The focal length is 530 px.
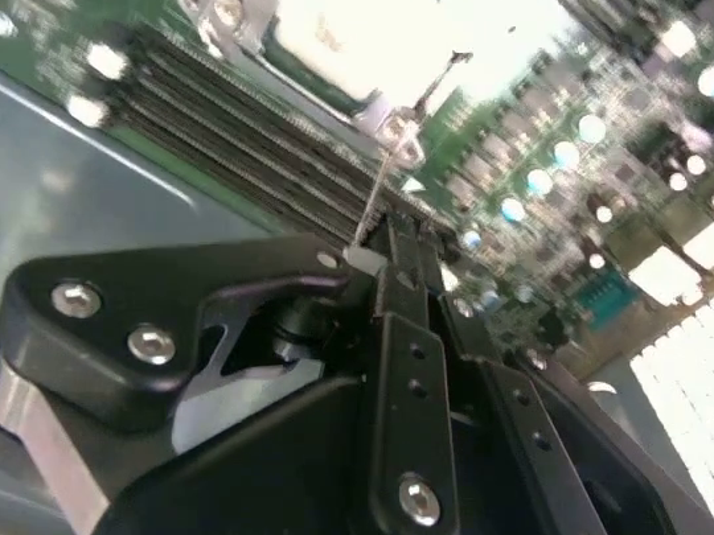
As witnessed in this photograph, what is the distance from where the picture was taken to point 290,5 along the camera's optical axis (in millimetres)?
171

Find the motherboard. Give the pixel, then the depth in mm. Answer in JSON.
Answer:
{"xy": [581, 115], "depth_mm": 192}

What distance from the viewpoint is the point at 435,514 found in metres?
0.062

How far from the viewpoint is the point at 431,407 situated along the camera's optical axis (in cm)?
7.9

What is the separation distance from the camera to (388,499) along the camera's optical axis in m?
0.060

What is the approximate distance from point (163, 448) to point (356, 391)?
30 millimetres

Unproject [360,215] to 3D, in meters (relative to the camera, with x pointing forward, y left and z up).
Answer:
(0.218, -0.001, 0.021)

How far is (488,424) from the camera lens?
8.8cm

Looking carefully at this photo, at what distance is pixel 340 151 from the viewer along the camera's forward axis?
20.4 cm

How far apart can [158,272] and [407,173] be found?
14.0 cm

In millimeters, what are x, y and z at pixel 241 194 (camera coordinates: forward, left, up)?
(215, 47, 30)

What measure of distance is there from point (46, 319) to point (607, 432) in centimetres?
9.6

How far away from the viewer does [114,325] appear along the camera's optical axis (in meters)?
0.070

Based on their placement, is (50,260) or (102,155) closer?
(50,260)

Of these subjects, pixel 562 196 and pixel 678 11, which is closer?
pixel 678 11

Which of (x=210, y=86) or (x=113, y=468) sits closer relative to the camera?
(x=113, y=468)

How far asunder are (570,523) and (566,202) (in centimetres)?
16.7

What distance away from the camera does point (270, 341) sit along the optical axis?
106 mm
